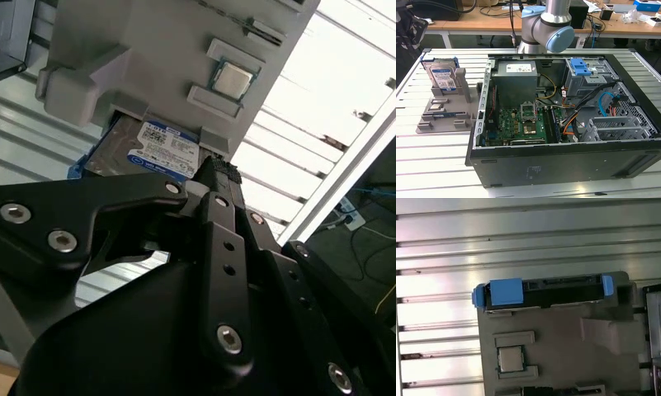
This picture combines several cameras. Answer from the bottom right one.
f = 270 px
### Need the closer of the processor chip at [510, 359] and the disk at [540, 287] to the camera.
The closer one is the disk.

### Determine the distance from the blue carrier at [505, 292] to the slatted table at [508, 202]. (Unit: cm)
Around 21.4 cm.

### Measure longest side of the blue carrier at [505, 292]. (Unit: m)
About 0.115 m, I think.

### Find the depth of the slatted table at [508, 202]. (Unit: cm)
Depth: 38.3 cm.

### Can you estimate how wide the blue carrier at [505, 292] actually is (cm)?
Around 2.4 cm across.

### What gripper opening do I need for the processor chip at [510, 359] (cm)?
It measures about 3.4 cm.

